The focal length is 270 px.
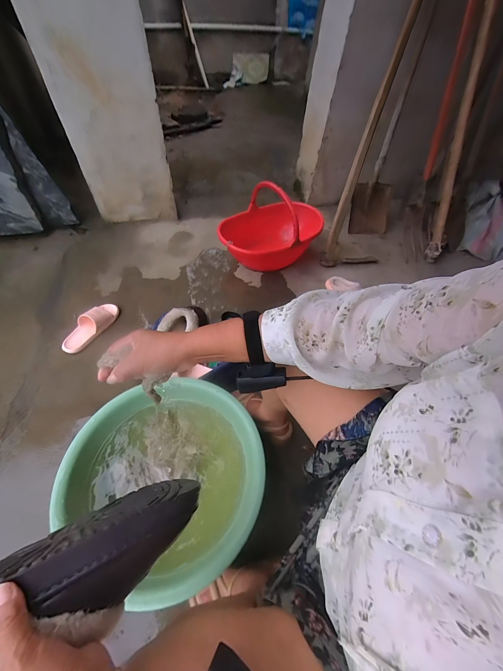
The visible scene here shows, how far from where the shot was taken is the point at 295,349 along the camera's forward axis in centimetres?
32.7

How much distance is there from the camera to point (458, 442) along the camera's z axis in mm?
190

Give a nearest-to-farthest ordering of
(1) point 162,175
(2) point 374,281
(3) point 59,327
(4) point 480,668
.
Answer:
(4) point 480,668
(3) point 59,327
(1) point 162,175
(2) point 374,281

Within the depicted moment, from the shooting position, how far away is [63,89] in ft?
3.201

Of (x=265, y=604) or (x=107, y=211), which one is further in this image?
(x=107, y=211)

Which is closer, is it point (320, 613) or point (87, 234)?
point (320, 613)

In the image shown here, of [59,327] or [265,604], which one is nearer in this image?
[265,604]

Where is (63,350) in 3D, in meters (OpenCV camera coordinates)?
(-0.681, 0.055, 0.971)

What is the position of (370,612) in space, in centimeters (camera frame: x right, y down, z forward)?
(8.2, 19.0, 18.4)

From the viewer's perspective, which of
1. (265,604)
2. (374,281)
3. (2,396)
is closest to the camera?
(265,604)

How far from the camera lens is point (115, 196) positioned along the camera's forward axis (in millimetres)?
1320

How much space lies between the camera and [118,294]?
1148 millimetres

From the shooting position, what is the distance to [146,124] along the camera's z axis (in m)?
1.076

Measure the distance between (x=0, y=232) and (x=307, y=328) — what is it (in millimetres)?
1716

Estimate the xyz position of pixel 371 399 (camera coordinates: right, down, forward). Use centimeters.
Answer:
(18.6, 9.9, 41.5)

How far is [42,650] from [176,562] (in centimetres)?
42.3

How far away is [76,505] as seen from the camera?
577 mm

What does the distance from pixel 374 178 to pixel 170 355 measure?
1635mm

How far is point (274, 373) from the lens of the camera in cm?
36.6

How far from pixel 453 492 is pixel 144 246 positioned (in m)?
1.443

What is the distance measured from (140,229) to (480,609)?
1618 mm

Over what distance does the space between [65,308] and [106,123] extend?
2.467 ft

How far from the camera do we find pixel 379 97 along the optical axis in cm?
124.6
